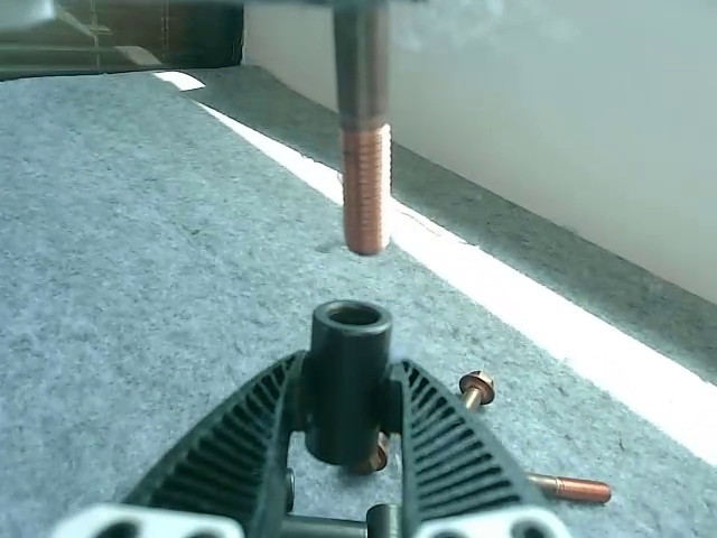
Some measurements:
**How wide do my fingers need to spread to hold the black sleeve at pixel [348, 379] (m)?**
Around 0.020 metres across.

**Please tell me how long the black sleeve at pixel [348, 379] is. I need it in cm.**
Approximately 4.0 centimetres.

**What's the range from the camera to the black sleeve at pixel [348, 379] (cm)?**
Somewhere near 11.8 centimetres.

